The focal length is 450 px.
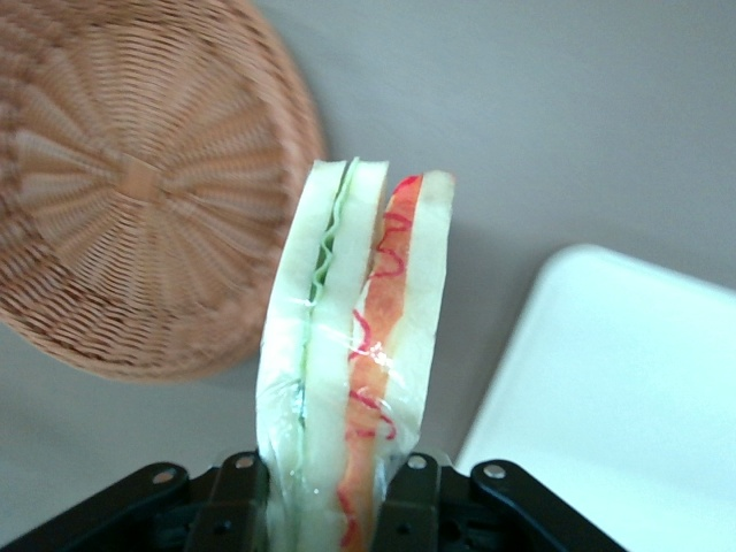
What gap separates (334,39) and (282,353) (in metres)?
0.27

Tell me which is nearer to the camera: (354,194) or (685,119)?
(354,194)

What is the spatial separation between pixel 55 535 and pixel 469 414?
32.5 centimetres

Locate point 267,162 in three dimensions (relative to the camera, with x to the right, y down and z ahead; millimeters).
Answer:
(-75, -86, 323)

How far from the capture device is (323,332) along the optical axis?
0.11 metres

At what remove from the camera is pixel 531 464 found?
37.8 cm

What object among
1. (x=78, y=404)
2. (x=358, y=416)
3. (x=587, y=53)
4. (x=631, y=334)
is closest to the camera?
(x=358, y=416)

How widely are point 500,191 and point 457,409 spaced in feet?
0.60

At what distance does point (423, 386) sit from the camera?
11.0 cm

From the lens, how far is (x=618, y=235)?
1.060 feet

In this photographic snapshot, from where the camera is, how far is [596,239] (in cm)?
32.6

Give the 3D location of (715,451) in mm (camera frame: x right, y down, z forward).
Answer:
(277, 136, 357)

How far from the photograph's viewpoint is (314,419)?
10.8 centimetres

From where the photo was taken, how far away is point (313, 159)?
27.4 centimetres

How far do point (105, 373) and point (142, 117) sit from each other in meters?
0.19

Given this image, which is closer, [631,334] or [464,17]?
[464,17]

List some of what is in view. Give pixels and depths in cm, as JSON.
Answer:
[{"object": "sandwich", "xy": [351, 368], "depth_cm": 11.0}, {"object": "tray", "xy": [621, 391], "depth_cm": 35.2}, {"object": "basket", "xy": [127, 194], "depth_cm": 34.3}]

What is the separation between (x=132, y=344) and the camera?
1.145ft
